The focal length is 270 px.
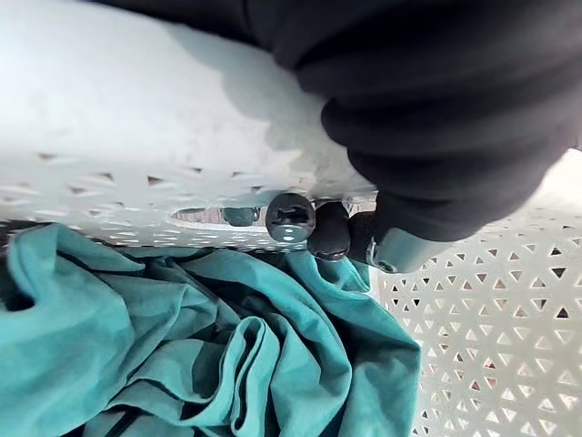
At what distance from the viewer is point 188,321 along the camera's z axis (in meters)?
0.128

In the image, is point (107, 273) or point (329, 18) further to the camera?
point (107, 273)

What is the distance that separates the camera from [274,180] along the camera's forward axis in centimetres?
7.6

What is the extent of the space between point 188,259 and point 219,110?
12.1 cm

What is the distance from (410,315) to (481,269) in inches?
2.36

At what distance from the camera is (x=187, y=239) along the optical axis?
0.136m

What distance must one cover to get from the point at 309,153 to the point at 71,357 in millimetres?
107

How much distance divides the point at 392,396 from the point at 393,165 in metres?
0.136

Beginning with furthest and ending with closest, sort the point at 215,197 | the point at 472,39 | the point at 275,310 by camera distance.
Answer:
the point at 275,310
the point at 215,197
the point at 472,39

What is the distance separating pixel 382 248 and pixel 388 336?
0.090m

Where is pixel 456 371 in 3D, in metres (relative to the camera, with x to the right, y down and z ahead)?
(0.100, 0.091, 0.174)

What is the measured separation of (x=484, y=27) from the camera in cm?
3.5

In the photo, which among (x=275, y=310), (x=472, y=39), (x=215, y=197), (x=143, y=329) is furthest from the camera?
(x=275, y=310)

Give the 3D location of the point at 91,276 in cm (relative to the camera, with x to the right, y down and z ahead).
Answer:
(-8.1, 1.9, 10.8)

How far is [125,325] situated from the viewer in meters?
0.109

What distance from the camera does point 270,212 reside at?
86mm

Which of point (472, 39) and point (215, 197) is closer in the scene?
point (472, 39)

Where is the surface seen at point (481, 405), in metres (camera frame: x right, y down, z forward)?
(0.109, 0.106, 0.163)

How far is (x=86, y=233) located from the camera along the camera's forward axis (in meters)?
0.120

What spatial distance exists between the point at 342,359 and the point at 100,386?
103 millimetres

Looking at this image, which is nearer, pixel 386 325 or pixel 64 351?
pixel 64 351

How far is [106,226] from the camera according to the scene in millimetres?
111

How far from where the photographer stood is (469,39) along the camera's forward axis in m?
0.035
